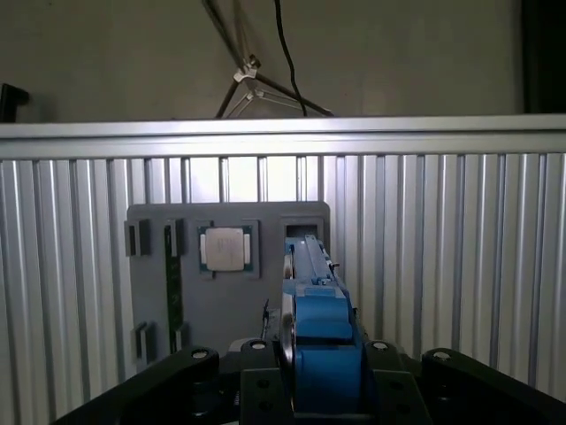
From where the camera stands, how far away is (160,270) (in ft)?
1.167

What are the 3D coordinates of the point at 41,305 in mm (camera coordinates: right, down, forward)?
(-258, 94, 370)

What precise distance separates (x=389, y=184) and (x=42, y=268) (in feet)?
1.228

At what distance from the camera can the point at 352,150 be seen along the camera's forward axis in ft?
1.151

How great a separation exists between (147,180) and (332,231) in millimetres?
197

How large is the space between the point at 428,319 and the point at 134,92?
1.134 meters

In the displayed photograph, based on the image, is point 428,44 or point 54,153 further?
point 428,44

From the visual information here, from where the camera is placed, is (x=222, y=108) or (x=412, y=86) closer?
(x=222, y=108)

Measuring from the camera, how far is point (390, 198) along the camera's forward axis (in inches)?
13.90

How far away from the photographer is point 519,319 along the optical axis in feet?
1.164

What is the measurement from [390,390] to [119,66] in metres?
1.314

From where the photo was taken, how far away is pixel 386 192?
13.89 inches

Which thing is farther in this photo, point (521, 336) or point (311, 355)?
point (521, 336)

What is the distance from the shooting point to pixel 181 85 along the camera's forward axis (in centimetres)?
113.8

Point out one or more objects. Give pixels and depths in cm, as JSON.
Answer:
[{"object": "grey fixture", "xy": [169, 266], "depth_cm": 33.4}]

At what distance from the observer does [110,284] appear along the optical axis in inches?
14.42

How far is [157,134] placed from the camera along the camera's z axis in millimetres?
356

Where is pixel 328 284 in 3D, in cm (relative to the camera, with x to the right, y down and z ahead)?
(1.9, 2.7, 14.3)
